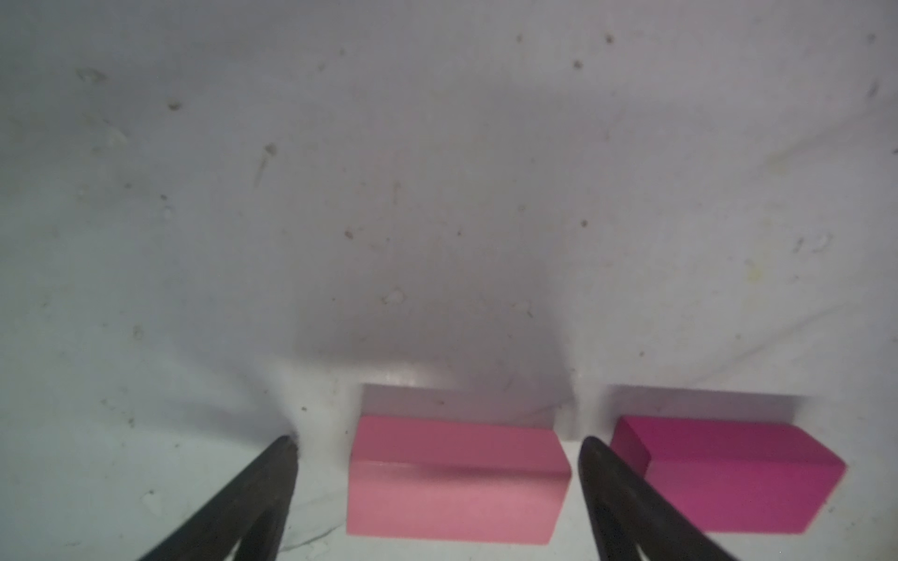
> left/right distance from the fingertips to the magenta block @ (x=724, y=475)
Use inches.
Right 3.1 inches.
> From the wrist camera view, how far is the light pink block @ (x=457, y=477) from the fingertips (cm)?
1.3 centimetres.
